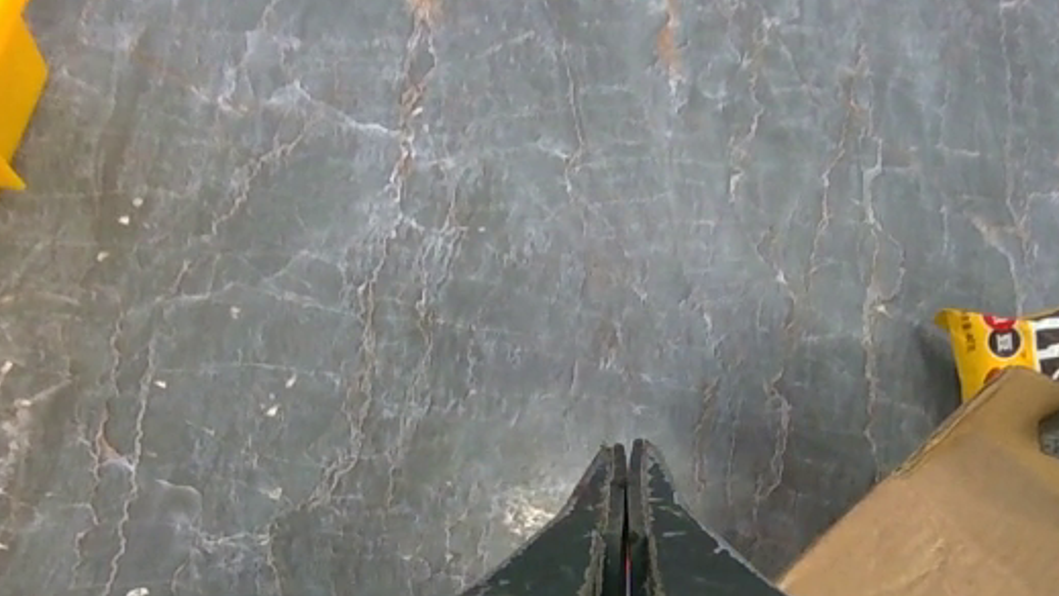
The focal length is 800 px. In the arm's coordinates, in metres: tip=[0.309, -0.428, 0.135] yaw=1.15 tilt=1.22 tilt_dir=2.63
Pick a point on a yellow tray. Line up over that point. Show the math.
Yellow tray: pixel (15, 103)
Where the gripper would land: (535, 539)
Gap right in the picture ≈ -0.164 m
Gap up in the picture ≈ 0.120 m
Picture right, in the arm's axes = (cos(yaw), sin(yaw)) = (cos(1.15), sin(1.15)) = (0.408, 0.913)
Picture up, in the arm's axes = (-sin(yaw), cos(yaw)) = (-0.913, 0.408)
Move = gap right × picture right + gap up × picture up = -0.164 × (0.408, 0.913) + 0.120 × (-0.913, 0.408) = (-0.176, -0.101) m
Target = tip + move = (0.309, -0.428) + (-0.176, -0.101) = (0.133, -0.529) m
Length of the move = √((-0.176)² + (-0.101)²) = 0.203 m
Lined up before the move (within 0.02 m)? 0.203 ≥ 0.02, so no
